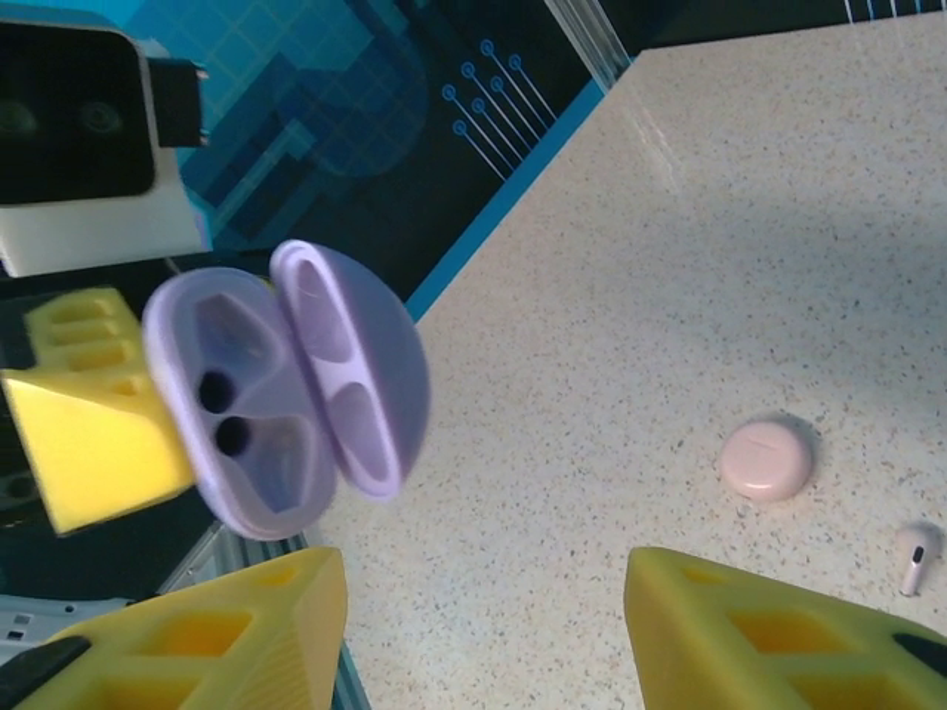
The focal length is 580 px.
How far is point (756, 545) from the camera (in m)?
0.33
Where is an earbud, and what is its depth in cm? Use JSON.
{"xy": [919, 539], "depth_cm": 27.6}
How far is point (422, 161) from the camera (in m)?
0.73
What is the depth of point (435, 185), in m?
0.74
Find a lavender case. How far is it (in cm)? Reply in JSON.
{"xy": [293, 383], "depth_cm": 10.2}
